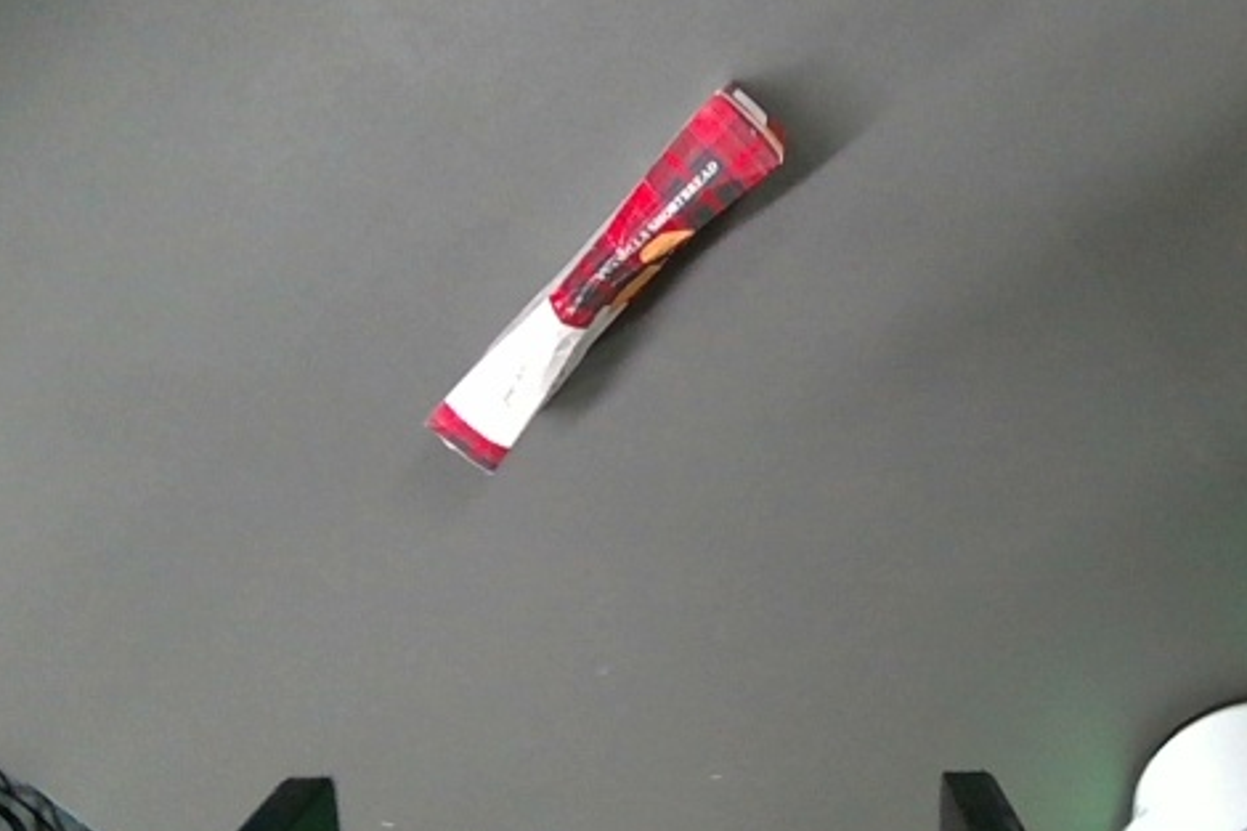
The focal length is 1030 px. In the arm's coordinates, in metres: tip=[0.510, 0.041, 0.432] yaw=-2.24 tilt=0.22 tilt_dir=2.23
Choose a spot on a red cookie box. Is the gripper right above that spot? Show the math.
Red cookie box: pixel (608, 277)
Going straight down, the gripper lands at: (723, 256)
Error right in the picture ≈ -0.047 m
Error up in the picture ≈ 0.013 m (measured parallel to the ground, though from here the point appears below the landing spot)
Picture right, in the arm's axes = (cos(yaw), sin(yaw)) = (cos(-2.24), sin(-2.24)) = (-0.620, -0.784)
Picture up, in the arm's axes = (-sin(yaw), cos(yaw)) = (0.784, -0.620)
Move = error right × picture right + error up × picture up = -0.047 × (-0.620, -0.784) + 0.013 × (0.784, -0.620) = (0.039, 0.029) m
Goal = tip + move = (0.510, 0.041) + (0.039, 0.029) = (0.549, 0.070) m
Distance to move = √(0.039² + 0.029²) = 0.049 m
Lined up (within 0.02 m)? 0.049 ≥ 0.02, so no
